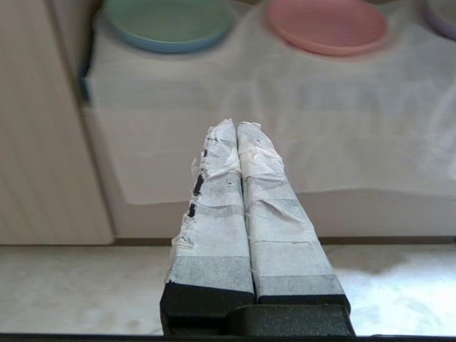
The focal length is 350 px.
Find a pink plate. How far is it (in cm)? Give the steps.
Position in the image: (324, 21)
Endpoints: (267, 13), (386, 32)
Size in the image = √((386 − 267)² + (32 − 13)²) = 121 px
True size ≈ 19.6 cm
Depth = focal length × true size ÷ size in the image = 350 × 19.6 ÷ 121 = 56.7 cm
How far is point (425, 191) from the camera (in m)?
0.61
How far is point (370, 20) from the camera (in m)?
0.59
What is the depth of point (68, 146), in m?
0.55
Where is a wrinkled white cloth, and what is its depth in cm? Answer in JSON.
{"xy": [417, 117], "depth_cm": 53.9}
